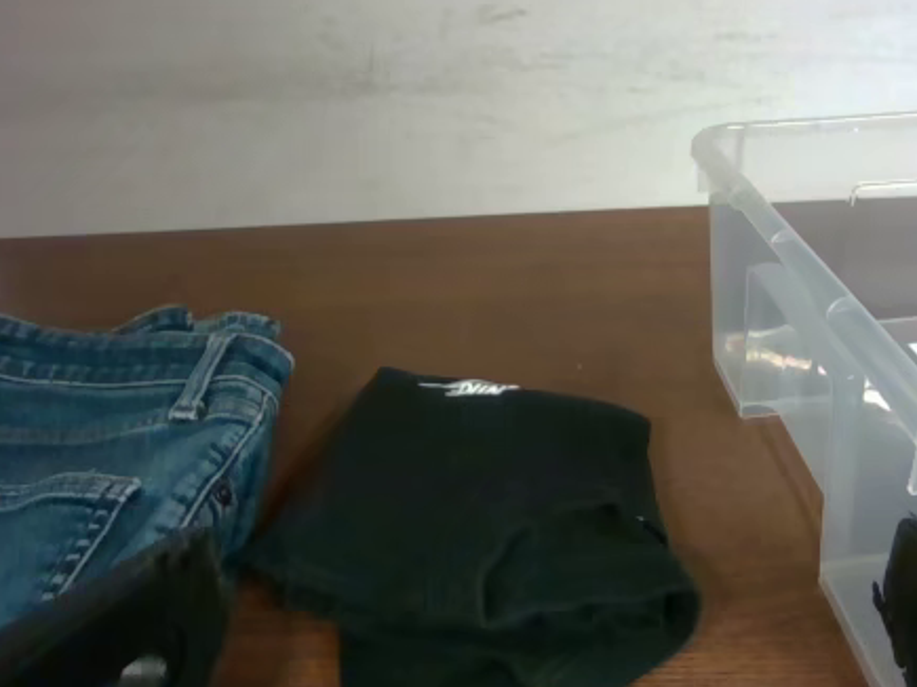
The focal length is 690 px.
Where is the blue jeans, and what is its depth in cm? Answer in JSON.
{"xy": [79, 441], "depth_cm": 32.7}
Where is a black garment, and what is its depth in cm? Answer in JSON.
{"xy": [466, 540], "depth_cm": 27.0}
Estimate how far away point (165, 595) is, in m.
0.081
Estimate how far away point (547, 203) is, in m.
0.642
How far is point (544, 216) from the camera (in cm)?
63.6
